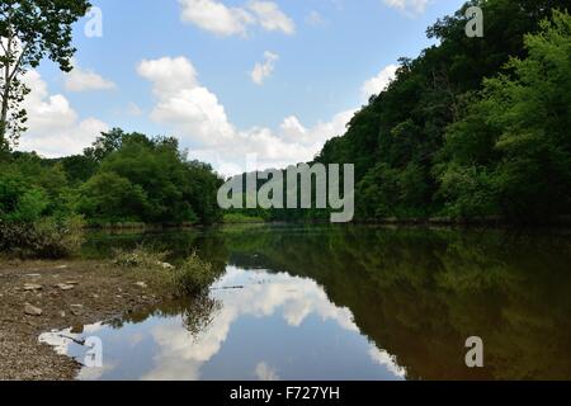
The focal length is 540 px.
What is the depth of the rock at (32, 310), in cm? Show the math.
Endpoints: (24, 307), (42, 312)
Actual size ≈ 37.4 cm
Apparent size = √((42 − 24)² + (312 − 307)²) = 19 px
Depth = focal length × actual size / apparent size = 540 × 37.4 / 19 = 1062.9 cm
